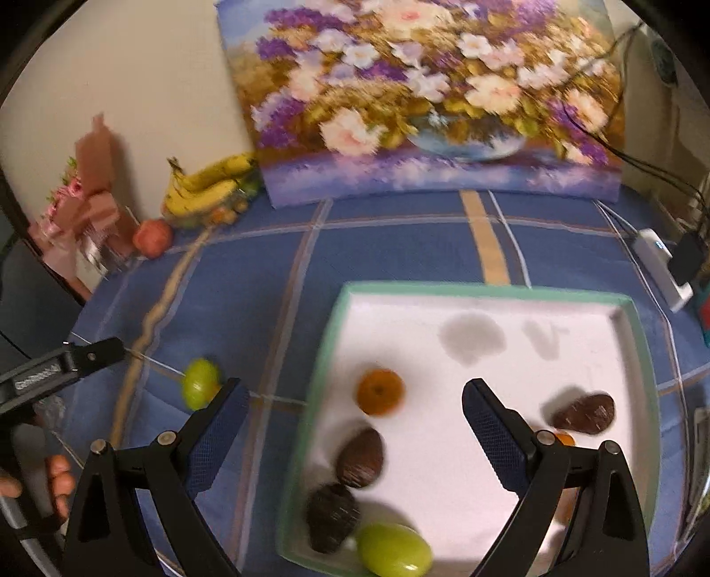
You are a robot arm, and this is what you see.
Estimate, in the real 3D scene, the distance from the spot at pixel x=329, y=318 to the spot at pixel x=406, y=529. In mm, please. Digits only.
190
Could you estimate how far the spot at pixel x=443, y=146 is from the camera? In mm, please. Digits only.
298
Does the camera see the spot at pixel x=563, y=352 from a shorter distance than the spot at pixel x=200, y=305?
yep
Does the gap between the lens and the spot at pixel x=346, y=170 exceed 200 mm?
yep
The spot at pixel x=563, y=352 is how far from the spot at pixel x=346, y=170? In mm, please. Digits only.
341
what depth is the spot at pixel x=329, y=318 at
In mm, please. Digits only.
254
